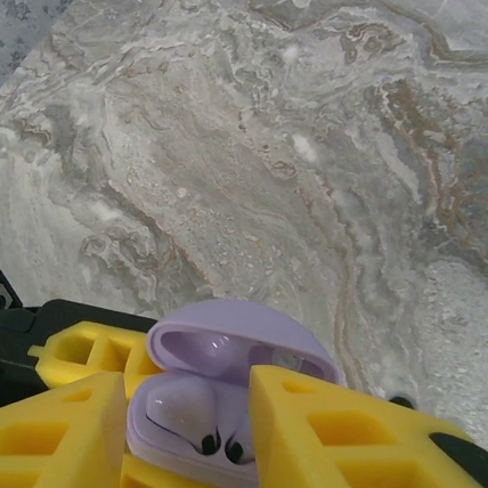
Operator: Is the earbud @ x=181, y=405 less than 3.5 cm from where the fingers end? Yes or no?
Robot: yes
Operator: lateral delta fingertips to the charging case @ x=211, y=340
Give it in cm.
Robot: 0.6 right
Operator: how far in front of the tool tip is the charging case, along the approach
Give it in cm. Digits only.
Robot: 1.8
